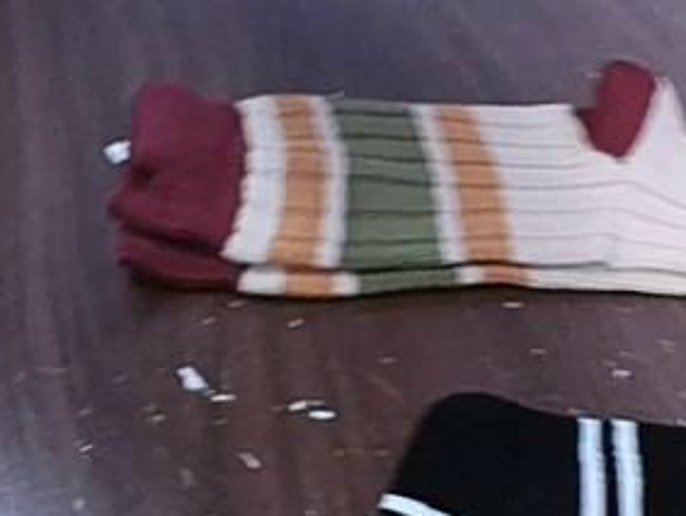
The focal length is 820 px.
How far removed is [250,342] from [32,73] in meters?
0.17

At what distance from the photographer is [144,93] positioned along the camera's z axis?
28.0cm

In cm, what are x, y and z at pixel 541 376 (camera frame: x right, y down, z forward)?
(5.8, 3.4, 23.4)

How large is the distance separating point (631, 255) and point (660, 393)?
0.157 feet

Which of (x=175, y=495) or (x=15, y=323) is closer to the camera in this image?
(x=175, y=495)

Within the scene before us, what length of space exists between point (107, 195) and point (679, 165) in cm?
20.6

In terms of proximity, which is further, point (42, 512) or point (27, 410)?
point (27, 410)

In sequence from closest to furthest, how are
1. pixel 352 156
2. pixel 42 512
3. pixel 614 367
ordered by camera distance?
pixel 42 512 → pixel 614 367 → pixel 352 156

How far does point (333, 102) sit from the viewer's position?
0.30 m

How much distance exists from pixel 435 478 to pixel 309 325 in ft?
0.20

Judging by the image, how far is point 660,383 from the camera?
236 mm

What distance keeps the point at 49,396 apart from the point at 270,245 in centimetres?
7.9

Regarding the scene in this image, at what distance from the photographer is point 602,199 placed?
0.27m

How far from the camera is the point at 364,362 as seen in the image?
9.21 inches

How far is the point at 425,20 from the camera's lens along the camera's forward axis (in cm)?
36.0

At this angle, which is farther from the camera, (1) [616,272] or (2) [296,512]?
(1) [616,272]

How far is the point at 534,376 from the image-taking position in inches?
9.22

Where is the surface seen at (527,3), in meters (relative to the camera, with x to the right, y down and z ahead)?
(0.088, -0.124, 0.381)

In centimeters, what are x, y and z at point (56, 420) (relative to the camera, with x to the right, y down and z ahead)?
(-7.9, 4.4, 21.5)

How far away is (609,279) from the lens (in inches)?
10.08

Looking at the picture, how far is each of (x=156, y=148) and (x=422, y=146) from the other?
91mm

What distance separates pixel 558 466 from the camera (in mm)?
209

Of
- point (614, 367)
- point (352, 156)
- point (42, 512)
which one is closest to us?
point (42, 512)
